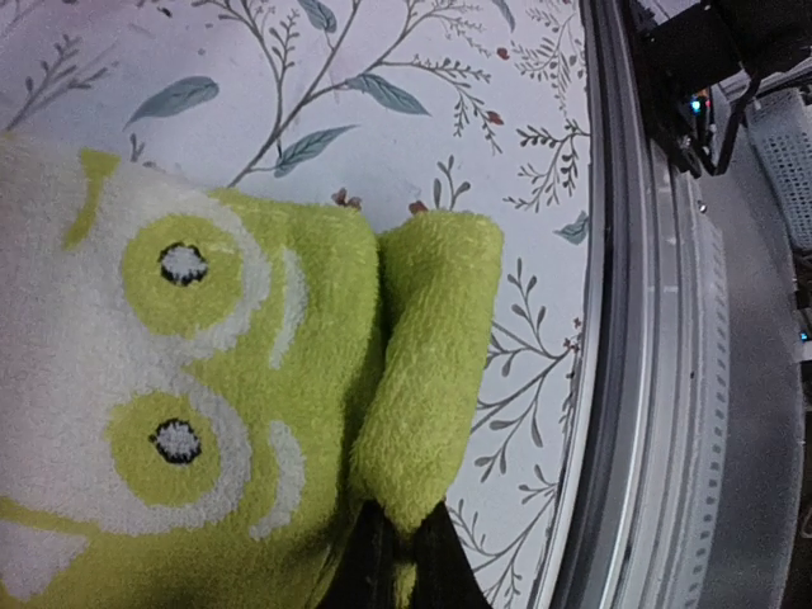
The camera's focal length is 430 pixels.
the towel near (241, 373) in-plane fingertip correction - left 0.031 m, then up 0.041 m
